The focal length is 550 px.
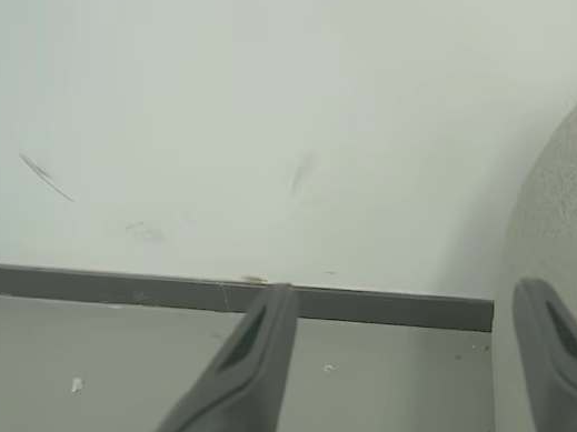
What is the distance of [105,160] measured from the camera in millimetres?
480

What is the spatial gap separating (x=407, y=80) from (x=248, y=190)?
0.15 meters

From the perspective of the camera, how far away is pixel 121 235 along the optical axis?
509 mm

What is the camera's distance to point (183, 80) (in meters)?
0.45

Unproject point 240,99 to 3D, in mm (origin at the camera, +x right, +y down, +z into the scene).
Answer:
(-33, -85, 447)

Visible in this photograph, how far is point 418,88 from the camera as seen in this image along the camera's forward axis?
0.43 meters

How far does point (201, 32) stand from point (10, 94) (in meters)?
0.15

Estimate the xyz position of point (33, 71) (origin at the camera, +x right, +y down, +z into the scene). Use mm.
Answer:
(-182, -101, 456)

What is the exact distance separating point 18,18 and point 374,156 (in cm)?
26.7

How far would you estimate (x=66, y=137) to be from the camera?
0.47 metres

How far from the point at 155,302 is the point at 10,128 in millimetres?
183

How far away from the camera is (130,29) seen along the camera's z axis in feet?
1.43

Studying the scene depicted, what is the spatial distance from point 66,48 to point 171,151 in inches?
3.82

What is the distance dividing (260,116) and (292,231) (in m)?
0.10

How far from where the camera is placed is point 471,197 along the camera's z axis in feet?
1.51

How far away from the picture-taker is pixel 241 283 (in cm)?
52.4

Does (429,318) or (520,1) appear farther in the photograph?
(429,318)

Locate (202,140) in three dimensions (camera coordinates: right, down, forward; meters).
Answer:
(-0.065, -0.057, 0.465)

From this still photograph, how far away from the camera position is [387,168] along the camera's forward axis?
458 millimetres
